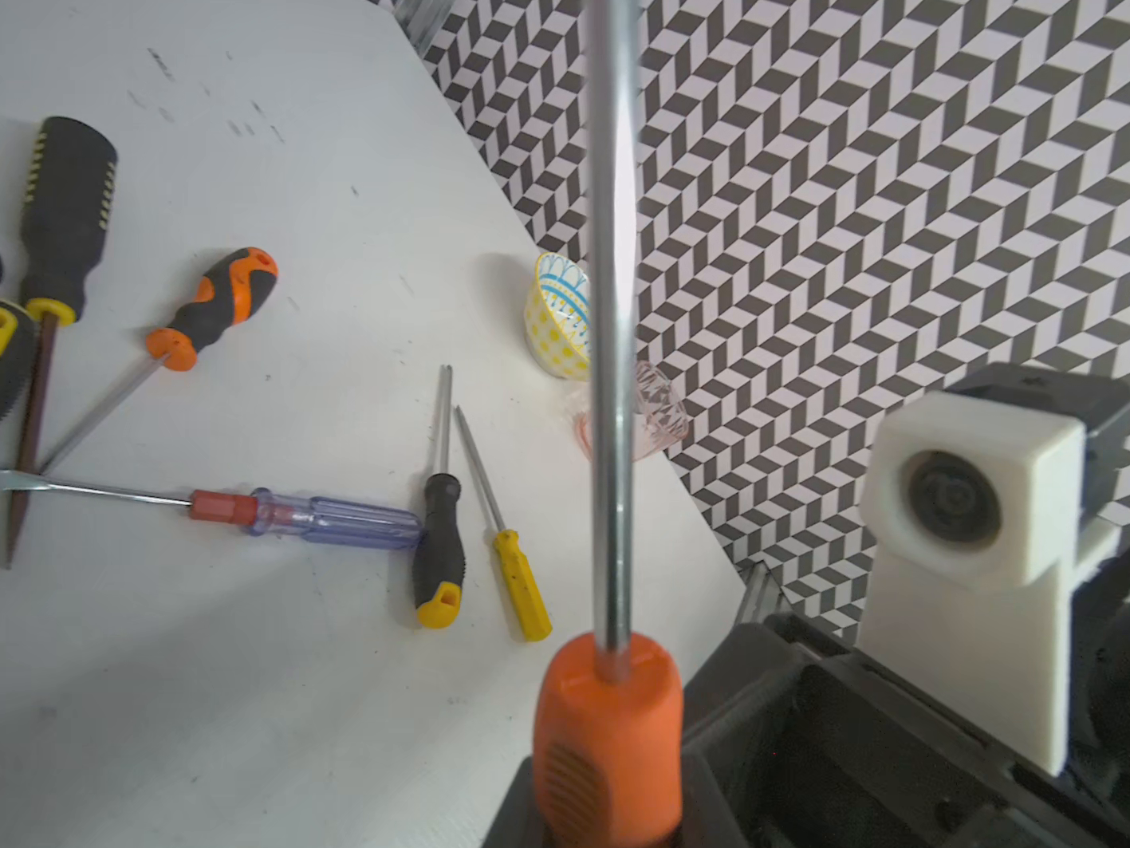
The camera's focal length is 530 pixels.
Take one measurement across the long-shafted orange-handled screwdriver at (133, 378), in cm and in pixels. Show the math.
Real span ≈ 13.0 cm
Edge pixels: (53, 450), (270, 257)
Apparent span = √((270 - 53)² + (450 - 257)²) = 290 px
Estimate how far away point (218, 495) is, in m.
0.230
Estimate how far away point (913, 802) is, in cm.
12.4
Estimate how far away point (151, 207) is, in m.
0.279
